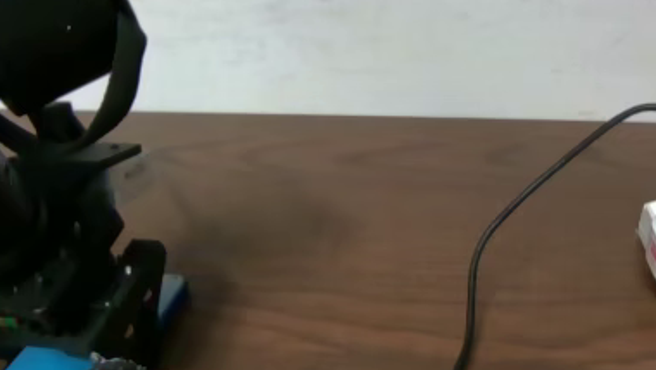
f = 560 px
Of point column 323, row 251 and point column 292, row 175, the one with the larger depth is point column 292, row 175.
From where the picture was taken, point column 453, row 289 is about fourteen inches away.
The camera is separated from point column 31, row 175 by ten inches.
The estimated distance from point column 323, row 251 to point column 292, row 175 is five inches.
As far as I can tell, point column 439, row 7 is twenty-two inches from the camera.
The range from the camera to point column 437, row 313 is fourteen inches.
